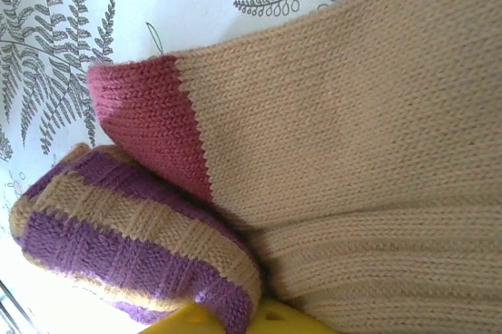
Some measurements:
How long is the sock @ (97,222) at its longest point in mm? Number only.

56

Could you tell me whether the sock @ (97,222) would fit into a gap 50 mm wide? True or false?

True

Please tell me the depth of the sock @ (97,222) as seen from the camera. Answer in mm. Number only.

75

